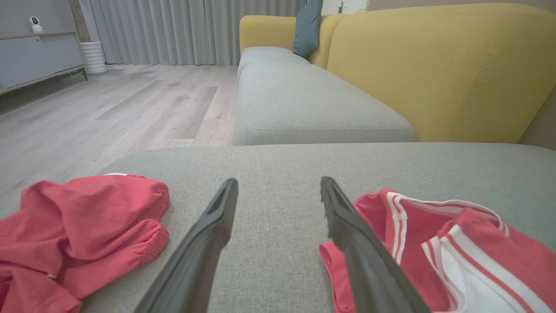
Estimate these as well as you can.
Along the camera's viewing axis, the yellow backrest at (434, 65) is 24.7 in out.
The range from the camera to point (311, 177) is 12.5 in.
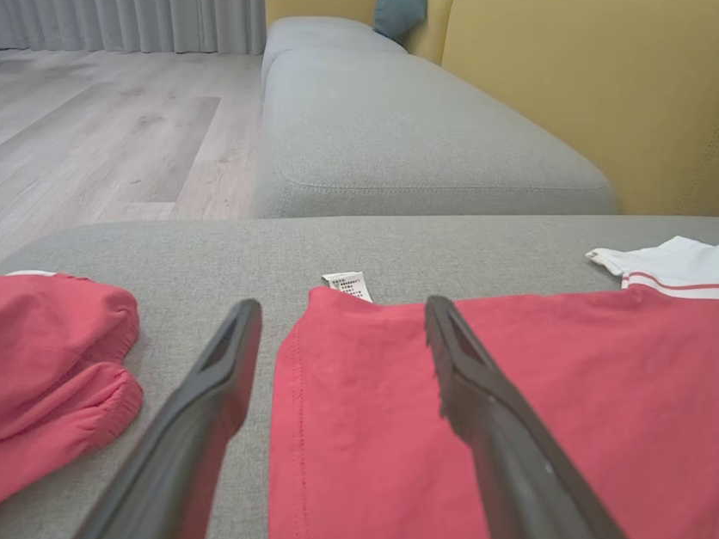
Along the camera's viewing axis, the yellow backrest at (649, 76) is 25.9 in out.
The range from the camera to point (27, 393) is 7.0 in.
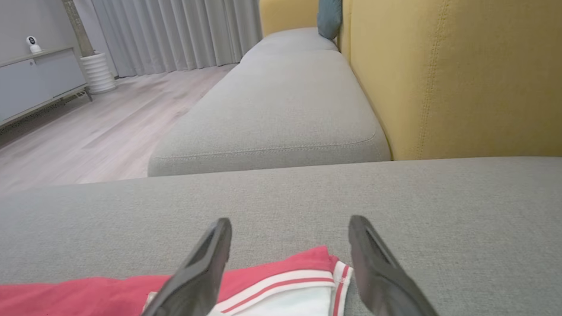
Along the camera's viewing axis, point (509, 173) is 14.9 in out.
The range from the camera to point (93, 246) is 13.0 in.
